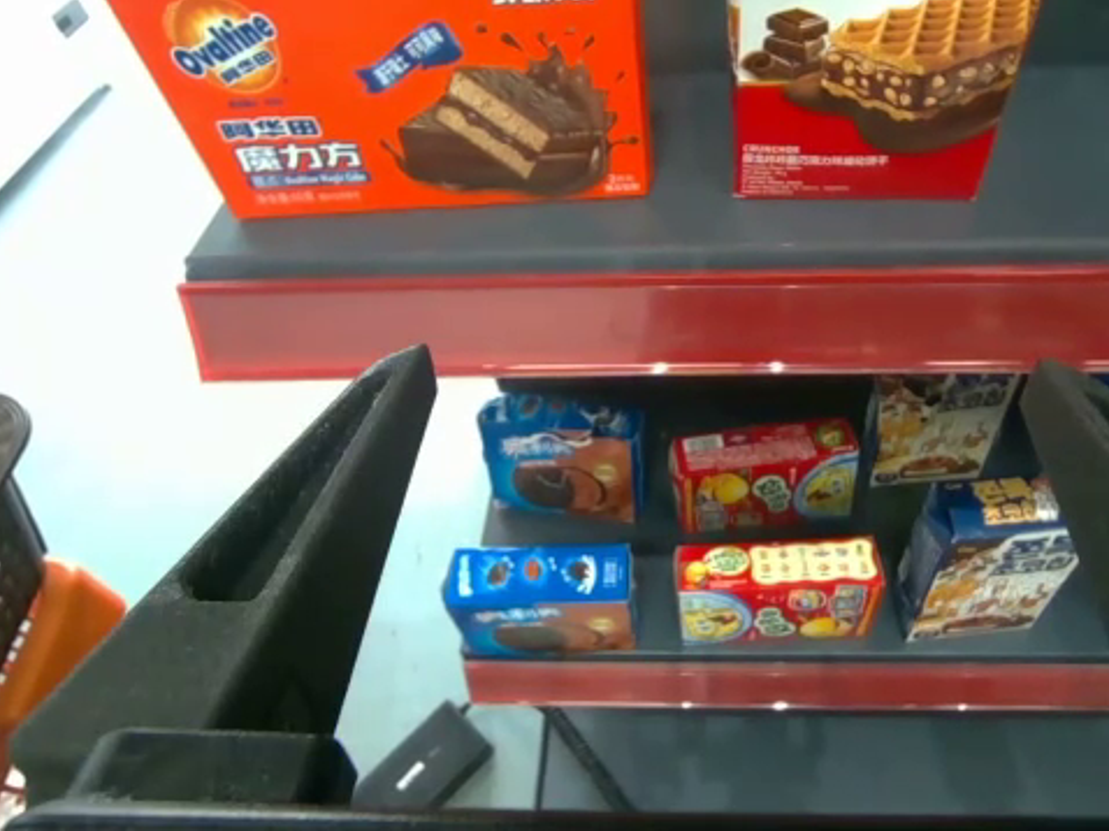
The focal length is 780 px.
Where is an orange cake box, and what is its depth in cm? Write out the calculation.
Location: (360, 103)
Endpoints: (172, 106), (646, 106)
Size in pixels = 646 - 172 = 474 px
Real size ~ 17.1 cm
Distance = focal length * real size / size in pixels = 780 * 17.1 / 474 = 28.1 cm
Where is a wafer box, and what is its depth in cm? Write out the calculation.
Location: (878, 75)
Endpoints: (736, 97), (1005, 97)
Size in pixels = 1005 - 736 = 269 px
Real size ~ 9.2 cm
Distance = focal length * real size / size in pixels = 780 * 9.2 / 269 = 26.7 cm
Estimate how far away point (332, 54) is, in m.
0.261
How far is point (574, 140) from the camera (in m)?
0.284
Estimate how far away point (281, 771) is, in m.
0.063
